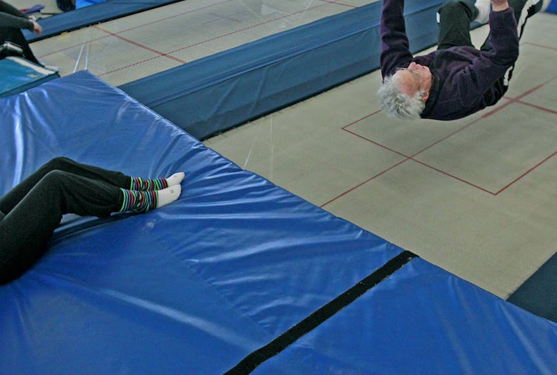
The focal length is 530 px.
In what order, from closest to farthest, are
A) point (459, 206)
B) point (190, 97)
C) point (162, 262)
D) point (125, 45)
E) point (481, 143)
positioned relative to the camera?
point (162, 262) < point (459, 206) < point (481, 143) < point (190, 97) < point (125, 45)

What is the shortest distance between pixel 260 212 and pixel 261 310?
0.55 m

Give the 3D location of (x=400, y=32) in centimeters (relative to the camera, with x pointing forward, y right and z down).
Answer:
(286, 63, -81)

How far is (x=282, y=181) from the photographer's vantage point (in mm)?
2954

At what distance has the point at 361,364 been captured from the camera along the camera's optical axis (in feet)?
5.27

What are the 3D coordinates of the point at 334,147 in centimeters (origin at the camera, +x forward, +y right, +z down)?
(325, 33, -24)

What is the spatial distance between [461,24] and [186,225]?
2.02 meters

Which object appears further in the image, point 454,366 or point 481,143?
point 481,143

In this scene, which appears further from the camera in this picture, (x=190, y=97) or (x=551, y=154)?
(x=190, y=97)

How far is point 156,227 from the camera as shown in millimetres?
2190

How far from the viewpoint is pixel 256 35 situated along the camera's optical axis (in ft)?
16.0

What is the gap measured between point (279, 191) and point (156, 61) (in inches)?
105

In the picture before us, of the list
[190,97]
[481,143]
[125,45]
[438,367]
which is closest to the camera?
[438,367]

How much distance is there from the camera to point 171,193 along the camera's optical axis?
7.67 ft

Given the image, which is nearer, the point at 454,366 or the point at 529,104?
the point at 454,366

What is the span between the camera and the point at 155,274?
1.96 meters

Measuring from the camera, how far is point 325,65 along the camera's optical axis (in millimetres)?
4189

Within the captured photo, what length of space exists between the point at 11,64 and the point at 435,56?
3166mm

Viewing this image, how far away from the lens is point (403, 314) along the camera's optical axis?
5.77 ft

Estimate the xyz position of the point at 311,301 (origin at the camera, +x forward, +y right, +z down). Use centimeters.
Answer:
(181, 11, 39)

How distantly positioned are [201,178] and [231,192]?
0.68 feet

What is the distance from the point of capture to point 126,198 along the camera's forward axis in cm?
219

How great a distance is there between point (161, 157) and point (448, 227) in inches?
56.5
